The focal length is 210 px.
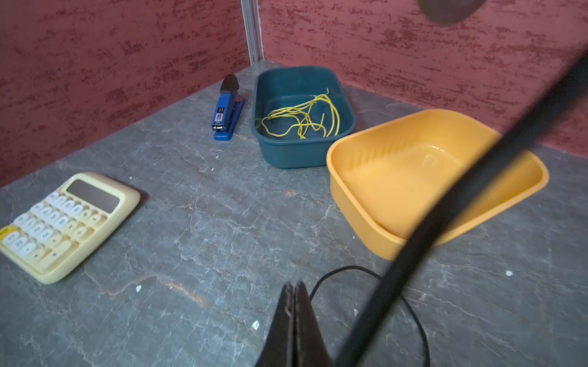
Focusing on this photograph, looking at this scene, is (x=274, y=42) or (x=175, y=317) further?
(x=274, y=42)

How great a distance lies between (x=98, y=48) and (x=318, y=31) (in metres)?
0.485

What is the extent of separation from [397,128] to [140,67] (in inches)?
22.14

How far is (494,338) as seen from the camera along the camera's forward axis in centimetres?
19.8

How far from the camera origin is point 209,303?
0.740 feet

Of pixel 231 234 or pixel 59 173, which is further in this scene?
pixel 59 173

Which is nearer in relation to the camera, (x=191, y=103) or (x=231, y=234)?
(x=231, y=234)

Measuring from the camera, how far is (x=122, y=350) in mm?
202

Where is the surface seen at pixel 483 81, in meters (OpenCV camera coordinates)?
(0.360, -0.169, 0.385)

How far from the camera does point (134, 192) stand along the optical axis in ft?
1.000

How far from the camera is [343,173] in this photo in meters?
0.325

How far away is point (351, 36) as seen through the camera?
1.606 ft

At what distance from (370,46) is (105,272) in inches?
23.97

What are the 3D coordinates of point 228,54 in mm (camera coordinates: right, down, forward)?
(-191, -356, 634)

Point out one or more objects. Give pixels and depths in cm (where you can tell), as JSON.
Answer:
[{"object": "cream calculator", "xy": [63, 222], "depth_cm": 26.9}, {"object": "yellow-green wire", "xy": [303, 117]}, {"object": "cable", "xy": [445, 207]}, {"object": "yellow tray", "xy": [359, 197]}, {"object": "blue stapler", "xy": [227, 111], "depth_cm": 40.4}, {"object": "teal tray", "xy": [306, 155], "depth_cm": 31.7}]

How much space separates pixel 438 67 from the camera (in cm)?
41.7

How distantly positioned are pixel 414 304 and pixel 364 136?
0.201 m

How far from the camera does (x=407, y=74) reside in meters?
0.459
